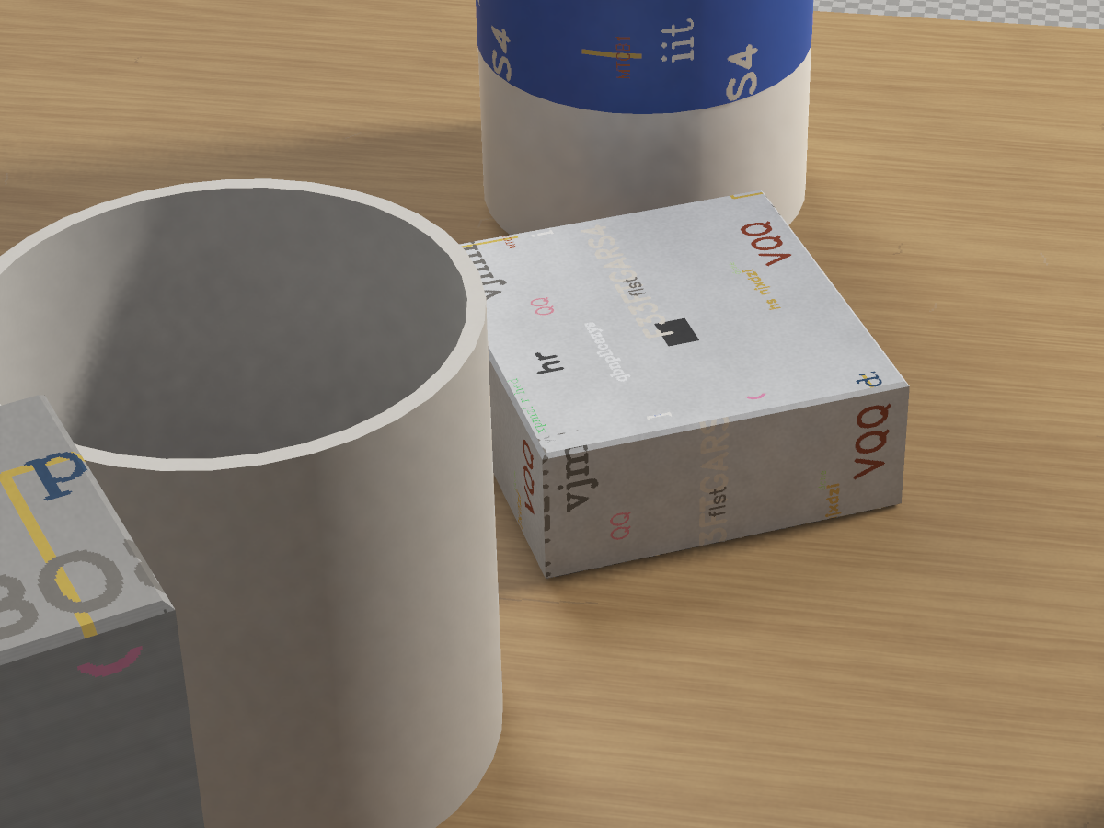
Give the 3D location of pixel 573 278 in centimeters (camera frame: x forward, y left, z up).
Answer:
(52.9, -0.4, 2.7)

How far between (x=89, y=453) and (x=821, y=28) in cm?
34.4

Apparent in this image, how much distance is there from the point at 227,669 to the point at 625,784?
3.22 inches

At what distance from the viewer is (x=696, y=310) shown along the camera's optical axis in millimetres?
519

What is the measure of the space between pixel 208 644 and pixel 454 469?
47mm

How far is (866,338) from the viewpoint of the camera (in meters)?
0.509

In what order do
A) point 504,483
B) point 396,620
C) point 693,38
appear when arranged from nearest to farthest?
1. point 396,620
2. point 504,483
3. point 693,38

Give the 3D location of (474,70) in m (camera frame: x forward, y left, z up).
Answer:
(0.667, 0.020, 0.088)

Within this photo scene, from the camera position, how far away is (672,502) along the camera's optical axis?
49.5cm

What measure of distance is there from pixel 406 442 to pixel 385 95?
275 millimetres

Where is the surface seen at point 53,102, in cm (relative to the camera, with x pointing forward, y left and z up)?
(65.7, 12.5, 7.8)

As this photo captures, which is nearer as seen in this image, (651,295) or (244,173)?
(651,295)

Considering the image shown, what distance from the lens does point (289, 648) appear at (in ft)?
1.325

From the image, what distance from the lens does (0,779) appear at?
0.743 ft

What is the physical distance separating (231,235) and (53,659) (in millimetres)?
239

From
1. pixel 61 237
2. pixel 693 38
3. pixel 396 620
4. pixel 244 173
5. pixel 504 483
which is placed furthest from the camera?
pixel 244 173

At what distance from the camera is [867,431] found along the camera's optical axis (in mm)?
500

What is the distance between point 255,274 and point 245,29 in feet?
0.798

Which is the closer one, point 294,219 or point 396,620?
point 396,620

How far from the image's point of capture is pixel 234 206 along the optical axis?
451 millimetres

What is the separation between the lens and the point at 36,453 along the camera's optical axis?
9.58 inches

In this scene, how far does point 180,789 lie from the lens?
237 mm
